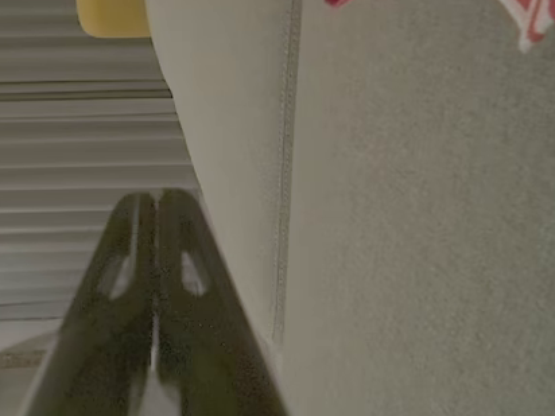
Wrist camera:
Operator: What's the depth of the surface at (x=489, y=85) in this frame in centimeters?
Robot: Around 21.0 centimetres.
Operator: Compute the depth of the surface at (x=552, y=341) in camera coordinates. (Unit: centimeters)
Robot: Around 19.7 centimetres.
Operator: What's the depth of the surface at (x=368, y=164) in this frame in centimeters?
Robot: Around 30.2 centimetres.
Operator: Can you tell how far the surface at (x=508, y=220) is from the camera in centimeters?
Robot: Around 20.8 centimetres.
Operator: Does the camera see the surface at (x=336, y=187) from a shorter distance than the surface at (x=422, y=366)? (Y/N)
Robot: N.
